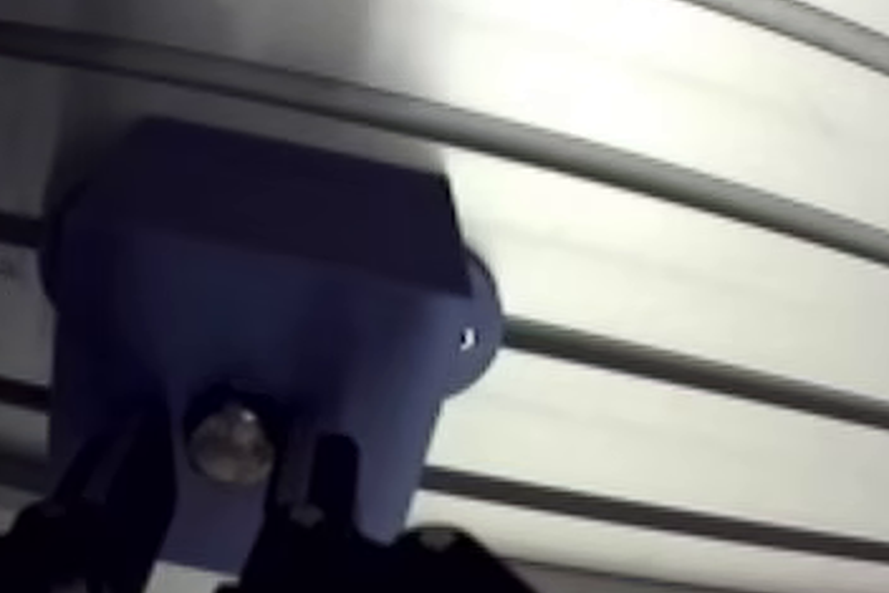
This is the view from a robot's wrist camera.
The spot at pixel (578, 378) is 0.0 in above the table.
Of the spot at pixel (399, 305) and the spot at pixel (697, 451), the spot at pixel (697, 451) is lower.
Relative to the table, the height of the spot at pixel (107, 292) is 2.8 in.
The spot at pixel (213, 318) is 2.7 in above the table.
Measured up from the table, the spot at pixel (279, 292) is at 2.7 in.
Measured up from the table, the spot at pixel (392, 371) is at 2.8 in.
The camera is 8.8 in above the table.
